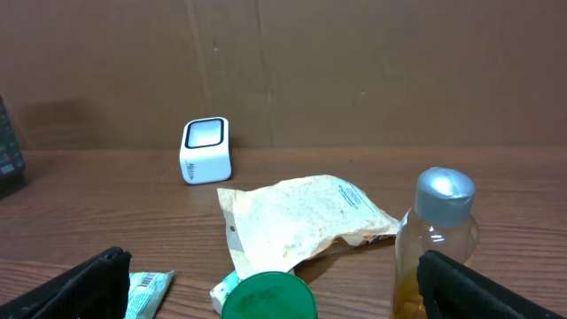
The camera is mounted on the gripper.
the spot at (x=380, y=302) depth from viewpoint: 278 mm
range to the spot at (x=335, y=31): 525 mm
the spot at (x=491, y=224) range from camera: 357 mm
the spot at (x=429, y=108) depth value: 548 mm
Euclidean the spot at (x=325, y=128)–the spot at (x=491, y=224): 339 mm
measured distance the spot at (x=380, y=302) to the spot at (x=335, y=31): 448 mm
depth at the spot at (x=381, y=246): 344 mm
